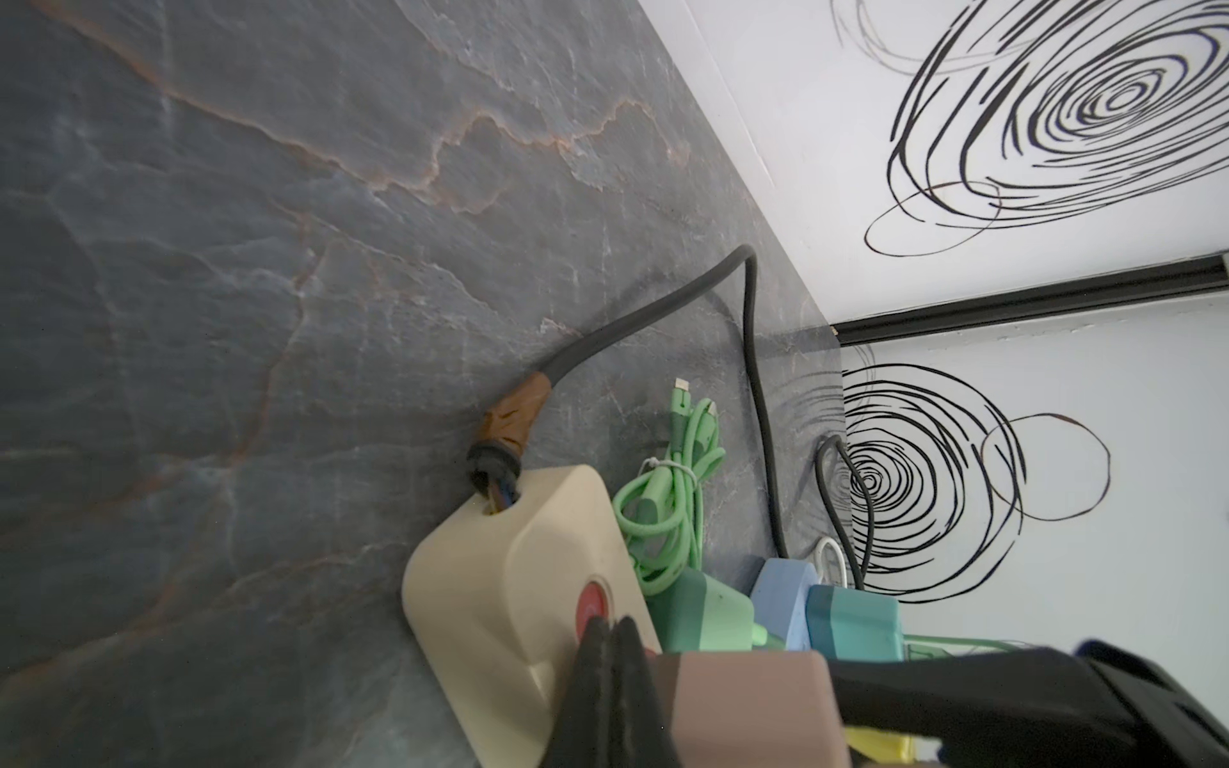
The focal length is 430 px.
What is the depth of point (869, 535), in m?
0.55
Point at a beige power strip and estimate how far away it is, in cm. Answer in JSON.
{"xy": [509, 577], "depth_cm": 8.4}
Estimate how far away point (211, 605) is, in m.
0.07
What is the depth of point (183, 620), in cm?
7.0
